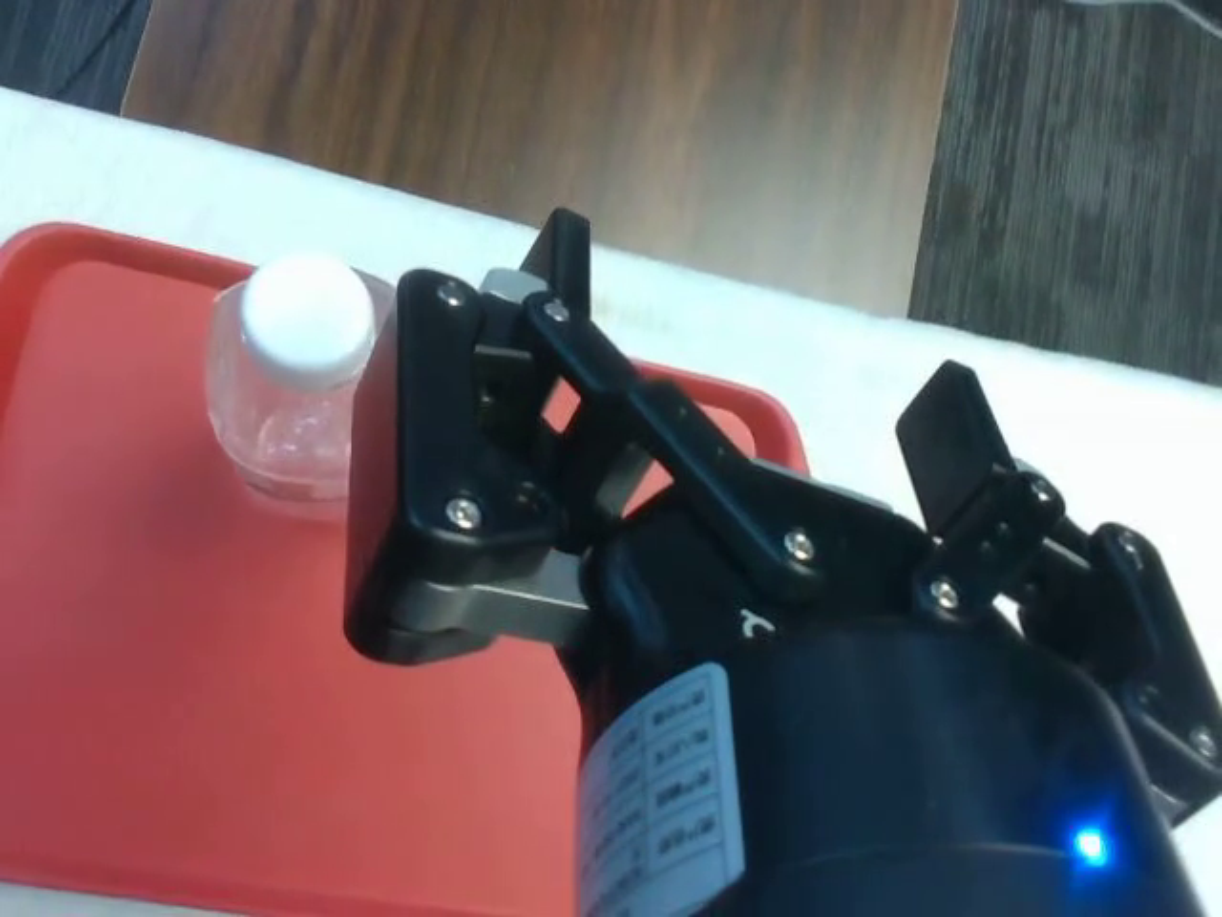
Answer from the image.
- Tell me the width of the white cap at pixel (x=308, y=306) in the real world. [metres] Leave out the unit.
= 0.032
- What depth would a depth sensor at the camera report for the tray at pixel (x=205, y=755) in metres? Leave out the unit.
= 0.479
